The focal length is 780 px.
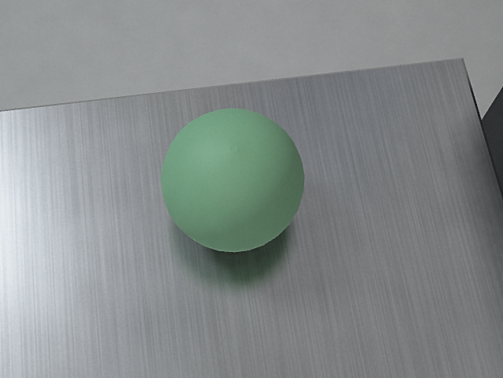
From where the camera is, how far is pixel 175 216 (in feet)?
0.98

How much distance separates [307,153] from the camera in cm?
34.7

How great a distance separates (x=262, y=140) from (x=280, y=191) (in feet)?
0.07

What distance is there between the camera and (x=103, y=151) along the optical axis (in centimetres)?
34.4

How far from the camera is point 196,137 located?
11.41 inches

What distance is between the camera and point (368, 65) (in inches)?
56.18

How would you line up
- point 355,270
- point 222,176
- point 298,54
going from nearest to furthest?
point 222,176 → point 355,270 → point 298,54

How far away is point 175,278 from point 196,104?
0.270 ft

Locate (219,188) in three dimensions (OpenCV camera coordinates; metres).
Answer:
(-0.012, 0.000, 0.282)

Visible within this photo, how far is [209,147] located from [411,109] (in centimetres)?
11.6

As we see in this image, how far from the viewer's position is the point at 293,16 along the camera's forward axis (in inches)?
57.64

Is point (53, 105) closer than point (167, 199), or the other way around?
point (167, 199)

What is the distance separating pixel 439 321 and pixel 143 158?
0.14 m

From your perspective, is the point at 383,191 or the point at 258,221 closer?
the point at 258,221

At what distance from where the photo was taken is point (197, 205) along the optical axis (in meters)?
0.29

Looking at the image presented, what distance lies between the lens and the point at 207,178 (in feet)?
0.93

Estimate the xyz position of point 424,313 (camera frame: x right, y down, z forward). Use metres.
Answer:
(0.071, 0.051, 0.320)
